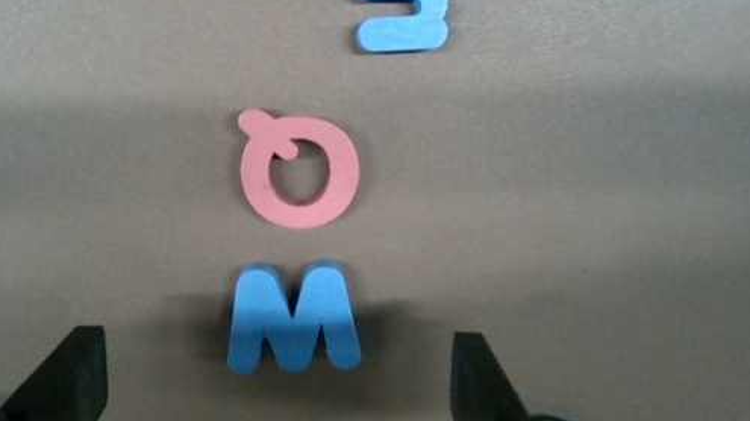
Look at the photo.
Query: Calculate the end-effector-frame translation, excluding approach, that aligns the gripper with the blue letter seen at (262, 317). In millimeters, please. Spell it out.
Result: five millimetres to the left, eleven millimetres up
